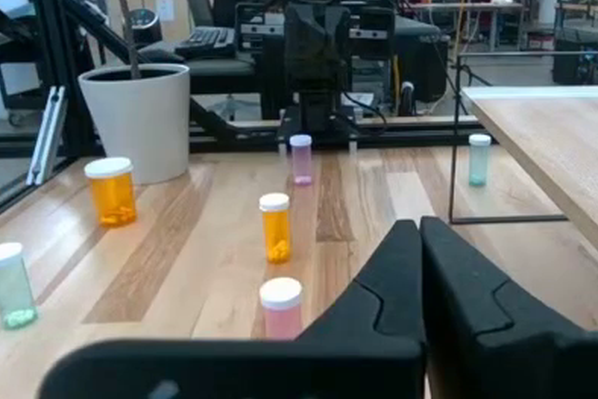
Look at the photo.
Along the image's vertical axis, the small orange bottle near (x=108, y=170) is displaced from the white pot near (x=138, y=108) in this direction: down.
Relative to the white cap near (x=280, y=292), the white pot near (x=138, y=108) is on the left in the image.
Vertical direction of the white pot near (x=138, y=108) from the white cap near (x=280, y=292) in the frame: up
